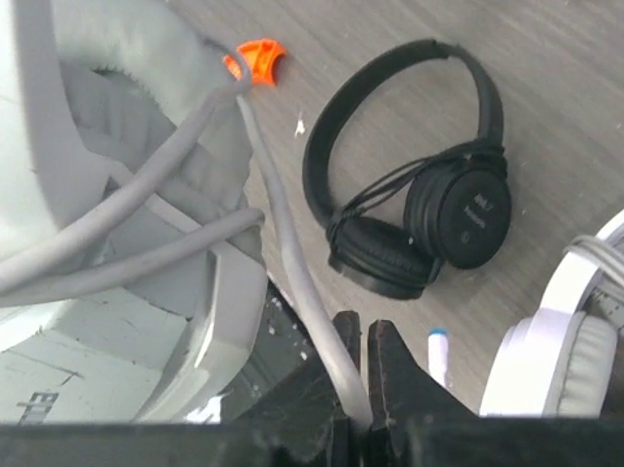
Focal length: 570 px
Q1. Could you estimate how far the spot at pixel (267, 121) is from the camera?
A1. 0.490 meters

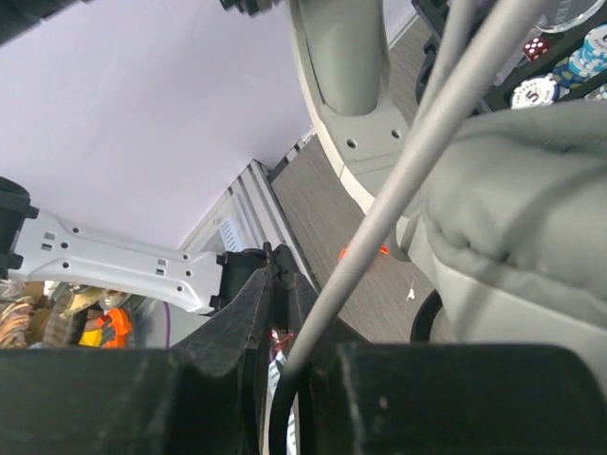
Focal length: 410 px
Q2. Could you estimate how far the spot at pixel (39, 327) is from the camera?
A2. 2.926 meters

